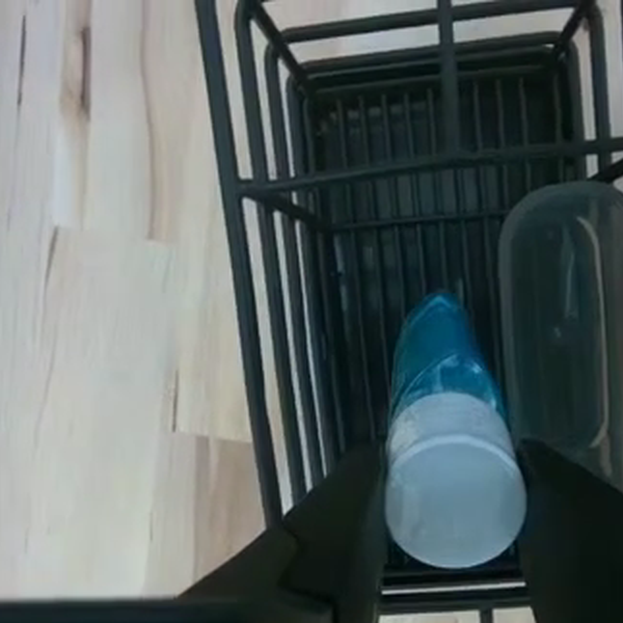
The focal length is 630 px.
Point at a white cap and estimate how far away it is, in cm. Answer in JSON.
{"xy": [454, 508], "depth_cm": 9.2}
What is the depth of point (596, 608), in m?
0.069
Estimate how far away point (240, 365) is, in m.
0.206
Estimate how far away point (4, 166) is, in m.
0.202
